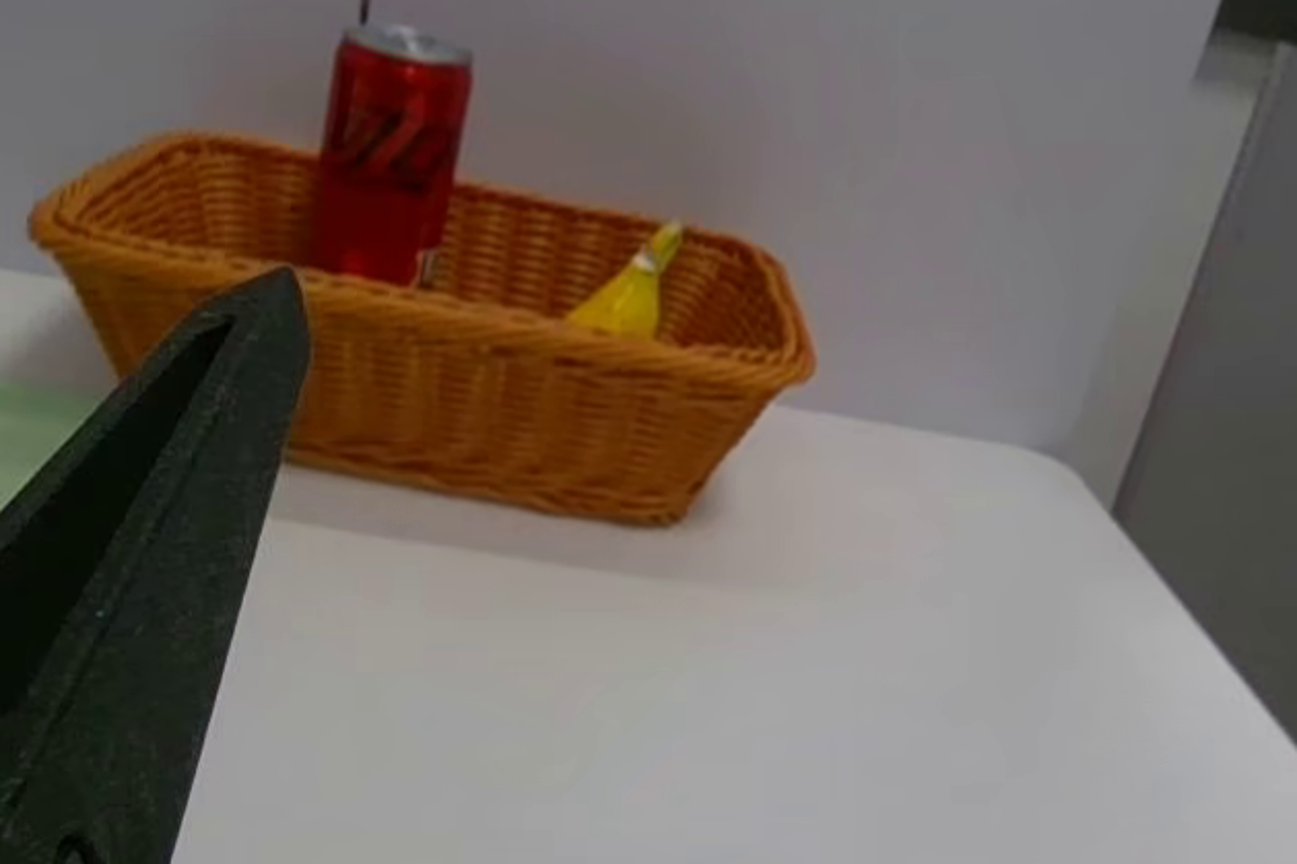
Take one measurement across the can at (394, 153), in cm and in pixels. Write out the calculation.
Actual size ≈ 5.2 cm
Edge pixels: (325, 142), (453, 164)
Size in pixels = √((453 − 325)² + (164 − 142)²) = 130 px
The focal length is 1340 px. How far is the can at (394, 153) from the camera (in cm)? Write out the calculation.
Distance = focal length × actual size ÷ size in pixels = 1340 × 5.2 ÷ 130 = 53.6 cm
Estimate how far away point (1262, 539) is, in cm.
116.2
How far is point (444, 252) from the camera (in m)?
0.644
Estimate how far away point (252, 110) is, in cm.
63.3
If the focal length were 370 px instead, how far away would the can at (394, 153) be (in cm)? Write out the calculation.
Distance = focal length × actual size ÷ size in pixels = 370 × 5.2 ÷ 130 = 14.8 cm
